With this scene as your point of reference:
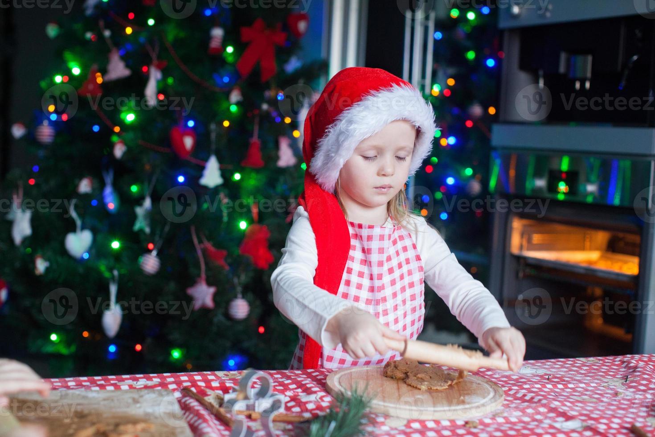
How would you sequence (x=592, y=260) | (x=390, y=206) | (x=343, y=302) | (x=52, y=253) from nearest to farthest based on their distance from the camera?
(x=343, y=302)
(x=390, y=206)
(x=592, y=260)
(x=52, y=253)

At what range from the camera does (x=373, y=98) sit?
1296 millimetres

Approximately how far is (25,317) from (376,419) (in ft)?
8.01

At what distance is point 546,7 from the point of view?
2338 mm

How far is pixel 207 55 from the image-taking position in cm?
277

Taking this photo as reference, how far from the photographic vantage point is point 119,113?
107 inches

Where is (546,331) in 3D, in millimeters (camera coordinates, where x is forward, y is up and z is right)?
(2443, -421, 812)

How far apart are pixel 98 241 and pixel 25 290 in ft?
1.30

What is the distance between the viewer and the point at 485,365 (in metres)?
0.94

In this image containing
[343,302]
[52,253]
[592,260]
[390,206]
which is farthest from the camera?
[52,253]

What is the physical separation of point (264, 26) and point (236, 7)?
0.16 m

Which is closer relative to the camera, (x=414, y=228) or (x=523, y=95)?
(x=414, y=228)

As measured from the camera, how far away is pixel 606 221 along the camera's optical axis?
7.13 feet

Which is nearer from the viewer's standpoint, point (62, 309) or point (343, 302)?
point (343, 302)

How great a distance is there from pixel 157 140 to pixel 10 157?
59.5 inches

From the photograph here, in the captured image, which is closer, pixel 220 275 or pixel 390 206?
pixel 390 206

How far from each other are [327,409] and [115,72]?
208cm

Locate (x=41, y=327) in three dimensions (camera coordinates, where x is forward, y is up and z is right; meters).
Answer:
(2.88, -0.48, -1.25)

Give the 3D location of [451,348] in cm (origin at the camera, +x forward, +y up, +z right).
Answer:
(92, -18, 17)

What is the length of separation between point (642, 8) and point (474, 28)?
70cm

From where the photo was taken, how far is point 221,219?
272 centimetres

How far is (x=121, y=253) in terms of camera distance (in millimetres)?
2797

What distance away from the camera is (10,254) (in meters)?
2.78
